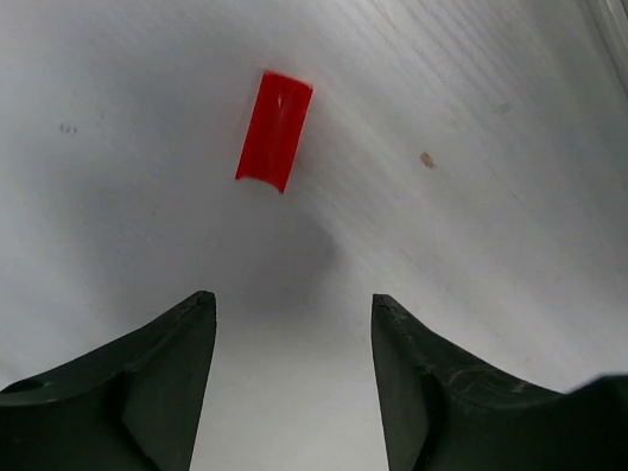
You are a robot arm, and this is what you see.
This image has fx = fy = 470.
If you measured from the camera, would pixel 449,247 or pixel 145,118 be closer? pixel 145,118
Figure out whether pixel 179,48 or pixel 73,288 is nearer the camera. pixel 179,48
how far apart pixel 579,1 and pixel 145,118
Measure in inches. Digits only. 5.5
